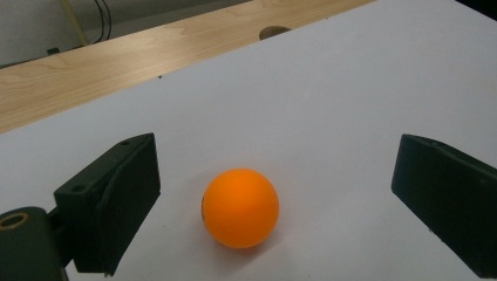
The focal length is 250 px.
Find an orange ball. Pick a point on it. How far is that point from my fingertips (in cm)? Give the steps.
Where the fingertips would meet: at (271, 155), depth ~ 11.2 cm
Orange ball: at (240, 204), depth ~ 12.1 cm
Forward = object depth - fingertip depth = 12.1 - 11.2 = 0.9 cm
Right of the fingertips ~ -1.4 cm
Down from the fingertips ~ 2.4 cm
Straight-line distance = sqrt(forward**2 + right**2 + down**2) = sqrt(0.9**2 + (-1.4)**2 + 2.4**2) = 2.9 cm
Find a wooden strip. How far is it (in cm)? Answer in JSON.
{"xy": [47, 84], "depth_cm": 22.6}
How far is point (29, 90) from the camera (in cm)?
22.0
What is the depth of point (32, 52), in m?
1.243
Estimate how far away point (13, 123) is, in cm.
20.0
